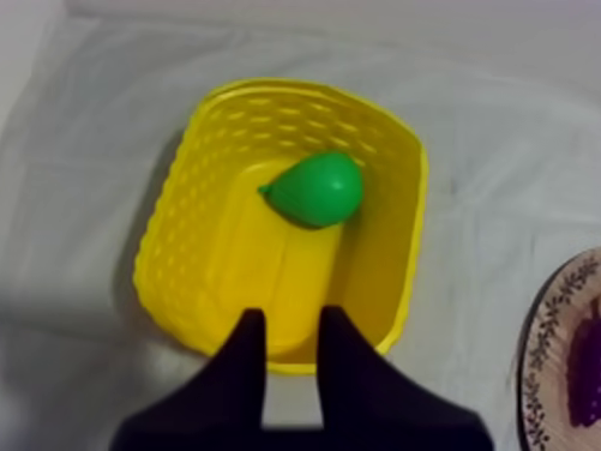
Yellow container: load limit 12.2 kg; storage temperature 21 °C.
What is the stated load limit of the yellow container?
12.2 kg
Depth ordering question: pixel (245, 226) in front of the basket at (184, 216) relative to the camera?
Nope
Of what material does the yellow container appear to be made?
Moulded plastic
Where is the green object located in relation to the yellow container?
The green object is inside the yellow container.
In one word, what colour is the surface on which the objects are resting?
White
